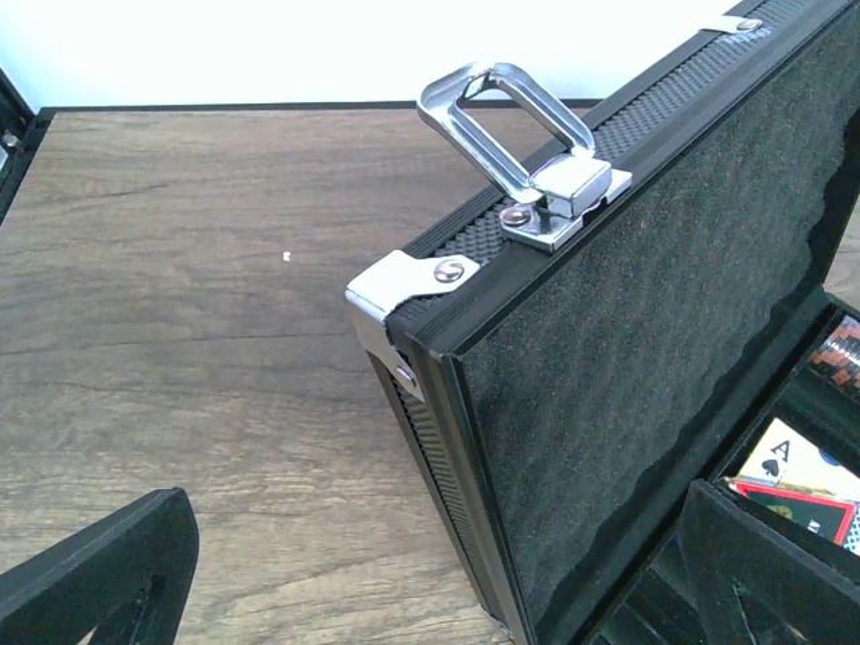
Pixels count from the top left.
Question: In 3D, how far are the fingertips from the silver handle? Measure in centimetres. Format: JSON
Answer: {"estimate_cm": 8}

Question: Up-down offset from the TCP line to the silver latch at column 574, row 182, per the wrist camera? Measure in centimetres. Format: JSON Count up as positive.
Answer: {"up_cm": 6}

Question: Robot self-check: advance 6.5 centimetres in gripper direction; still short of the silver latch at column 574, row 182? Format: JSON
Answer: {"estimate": false}

